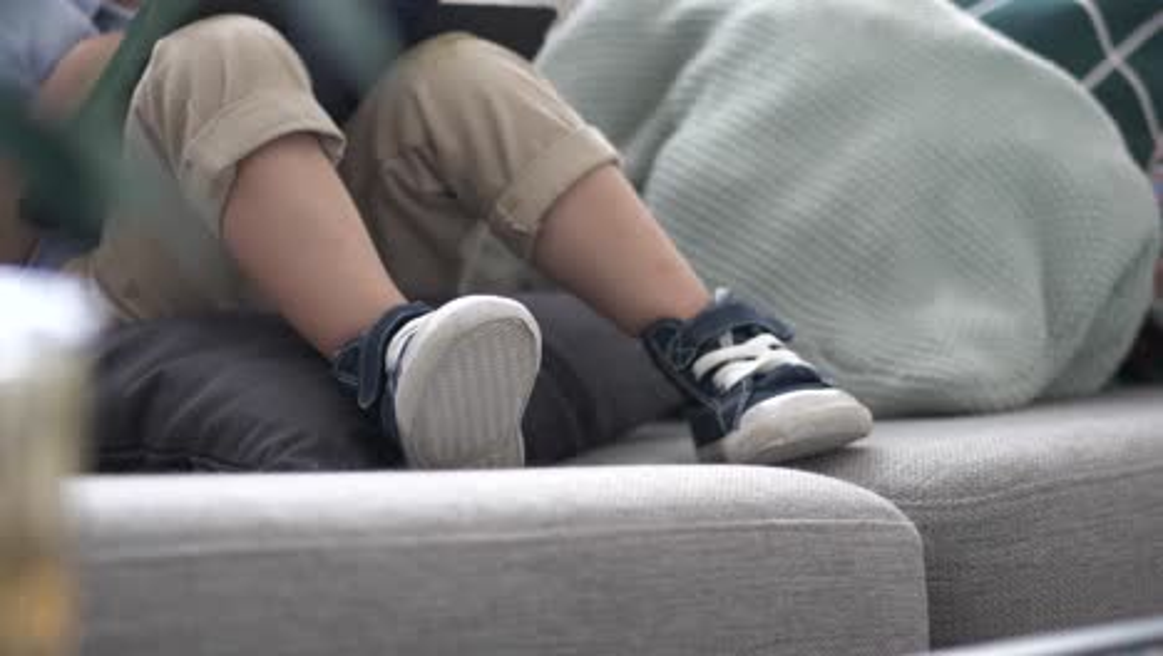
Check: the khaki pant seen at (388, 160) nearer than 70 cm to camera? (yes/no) no
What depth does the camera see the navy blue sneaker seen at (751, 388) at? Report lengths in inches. 60.2 in or so.
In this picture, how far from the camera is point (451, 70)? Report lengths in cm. The depth is 162.5 cm.
